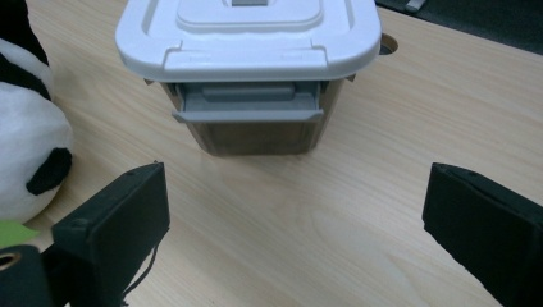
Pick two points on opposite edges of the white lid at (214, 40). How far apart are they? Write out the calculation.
Real size ≈ 16.2 cm
Opposite edges: (117, 40), (379, 40)
Size in the image = 379 − 117 = 262 px
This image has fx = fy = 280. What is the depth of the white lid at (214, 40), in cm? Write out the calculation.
Depth = focal length × real size / size in the image = 280 × 16.2 / 262 = 17.3 cm
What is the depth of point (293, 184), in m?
0.262
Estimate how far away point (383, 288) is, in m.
0.214
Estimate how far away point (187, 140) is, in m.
0.293
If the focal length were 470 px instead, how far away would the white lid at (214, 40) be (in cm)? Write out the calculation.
Depth = focal length × real size / size in the image = 470 × 16.2 / 262 = 29.1 cm
